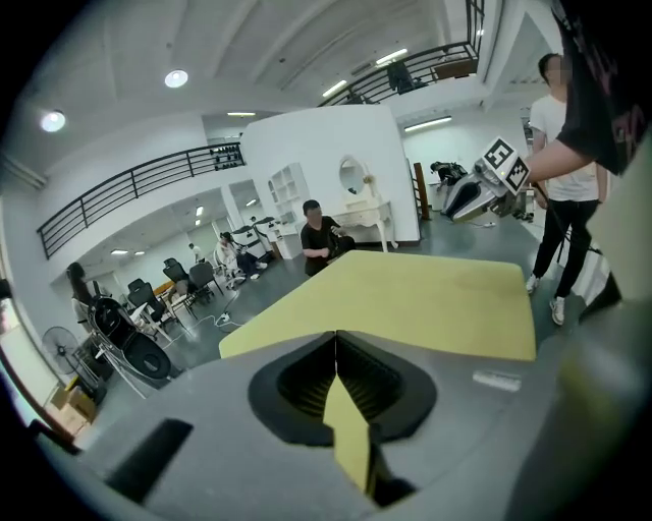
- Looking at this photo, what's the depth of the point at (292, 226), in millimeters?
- Looks like 2935 mm.
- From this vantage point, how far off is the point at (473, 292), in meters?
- 0.306 m.
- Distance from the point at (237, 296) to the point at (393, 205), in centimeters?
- Close to 302.9 cm.
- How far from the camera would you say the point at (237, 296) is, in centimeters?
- The depth is 249.6 cm.
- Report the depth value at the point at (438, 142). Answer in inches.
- 122.3 in, roughly.
